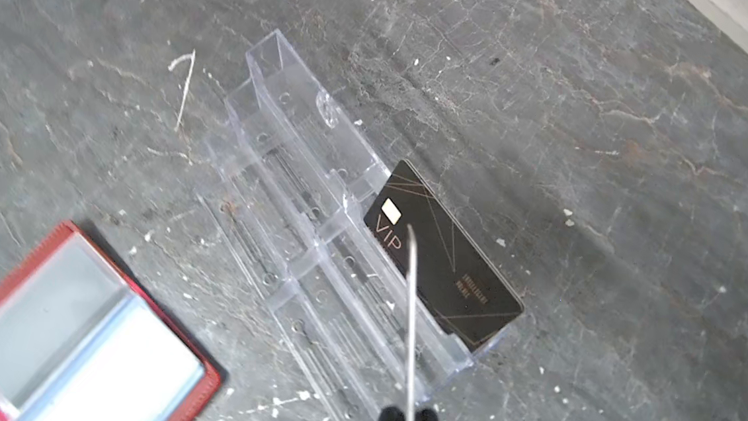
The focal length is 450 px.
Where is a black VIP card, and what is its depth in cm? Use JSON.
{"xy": [473, 305], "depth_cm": 21.0}
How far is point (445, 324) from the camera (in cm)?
22.2
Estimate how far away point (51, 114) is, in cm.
35.8
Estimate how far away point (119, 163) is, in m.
0.342
